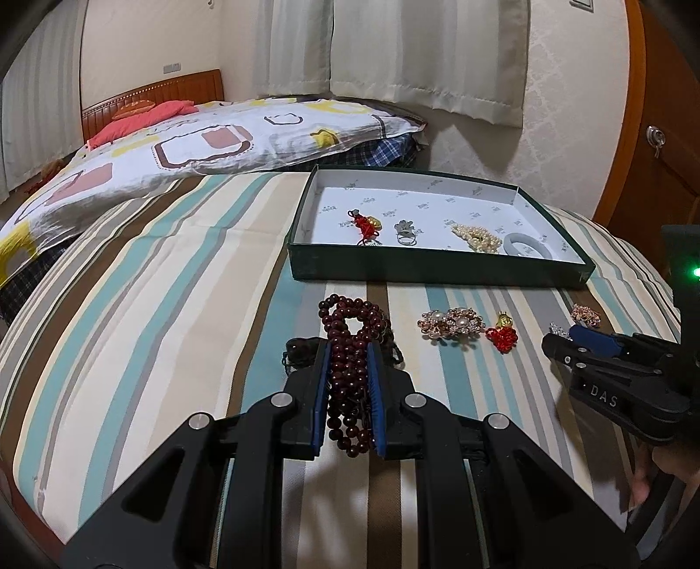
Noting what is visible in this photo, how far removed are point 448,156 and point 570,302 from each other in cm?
87.1

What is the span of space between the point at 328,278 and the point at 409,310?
7.0 centimetres

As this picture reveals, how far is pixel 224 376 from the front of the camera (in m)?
0.148

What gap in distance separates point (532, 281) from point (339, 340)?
21.1 cm

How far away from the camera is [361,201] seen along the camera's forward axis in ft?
1.121

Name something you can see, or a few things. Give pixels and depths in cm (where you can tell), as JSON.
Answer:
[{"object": "green box", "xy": [438, 268], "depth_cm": 21.3}, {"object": "wooden door", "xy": [656, 131]}, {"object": "dark red bead bracelet", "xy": [350, 372]}, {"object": "patterned quilt", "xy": [175, 144], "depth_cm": 51.7}]

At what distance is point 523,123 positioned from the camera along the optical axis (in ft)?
2.067

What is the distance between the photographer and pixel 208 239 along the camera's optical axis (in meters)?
0.261

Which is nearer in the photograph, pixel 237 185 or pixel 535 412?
pixel 535 412

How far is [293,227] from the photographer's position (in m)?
0.220

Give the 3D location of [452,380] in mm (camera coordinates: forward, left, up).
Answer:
(156, -66, -63)

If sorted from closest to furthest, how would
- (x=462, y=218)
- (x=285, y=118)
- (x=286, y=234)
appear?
(x=286, y=234) < (x=462, y=218) < (x=285, y=118)

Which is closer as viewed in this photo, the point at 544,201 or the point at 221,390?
the point at 221,390

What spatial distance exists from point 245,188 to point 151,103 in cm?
200.0

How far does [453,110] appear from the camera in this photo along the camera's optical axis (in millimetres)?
764

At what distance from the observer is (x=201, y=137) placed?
1.819 ft

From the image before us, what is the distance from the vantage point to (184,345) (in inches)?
6.35

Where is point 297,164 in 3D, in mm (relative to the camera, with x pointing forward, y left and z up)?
(656, 137, 312)
